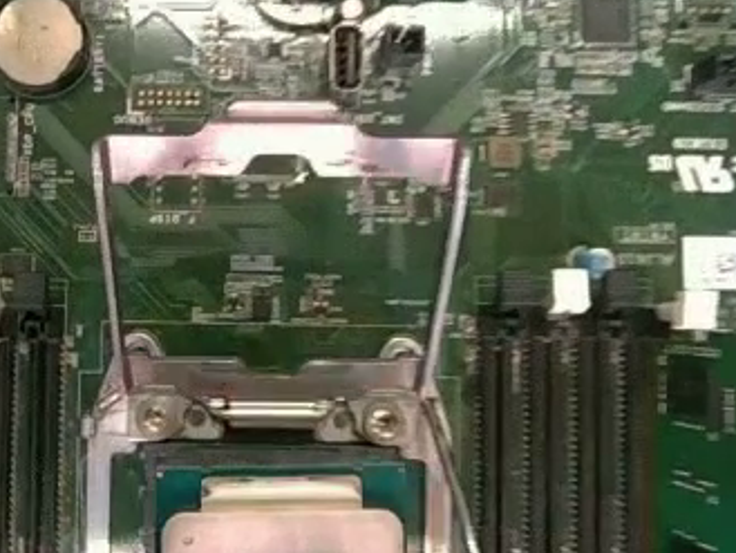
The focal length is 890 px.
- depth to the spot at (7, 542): 18 centimetres
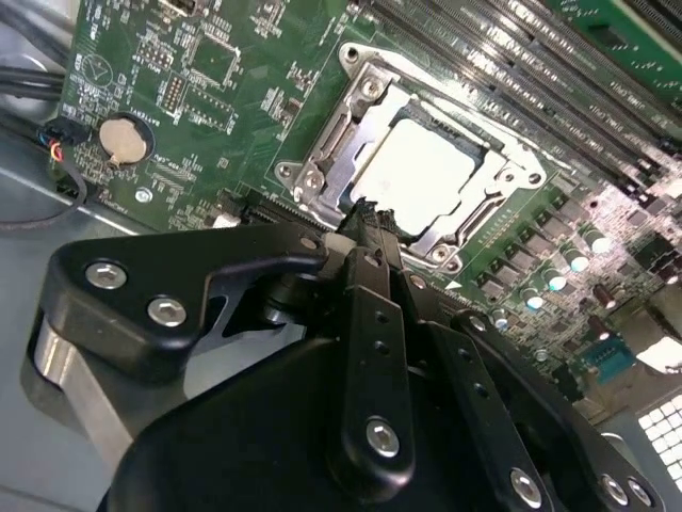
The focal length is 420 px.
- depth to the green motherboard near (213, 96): 17 centimetres
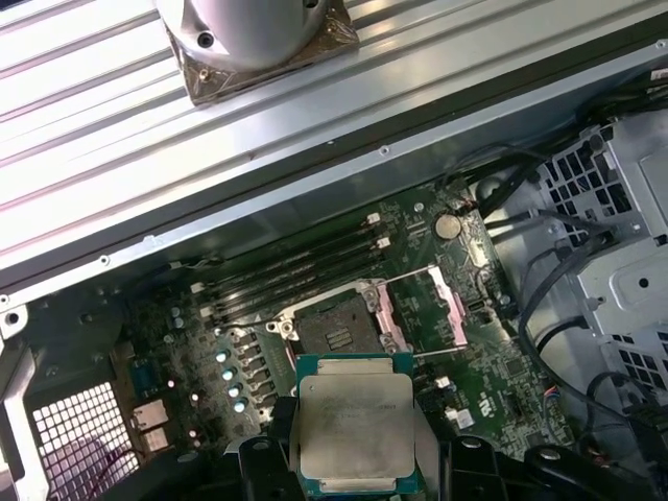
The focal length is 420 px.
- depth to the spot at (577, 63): 19 centimetres
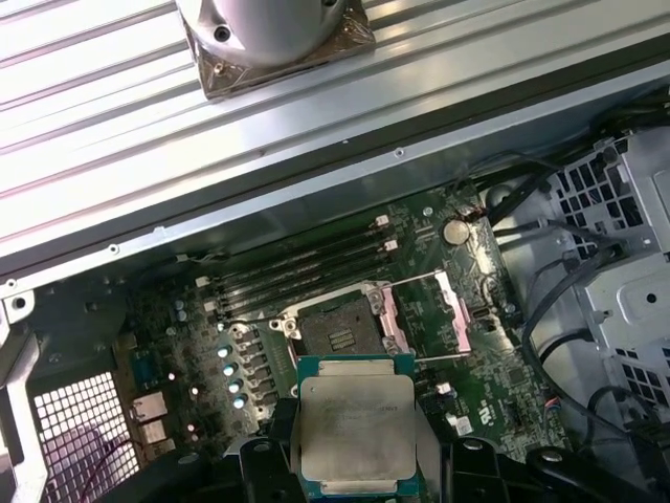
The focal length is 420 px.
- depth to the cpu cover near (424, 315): 33 centimetres
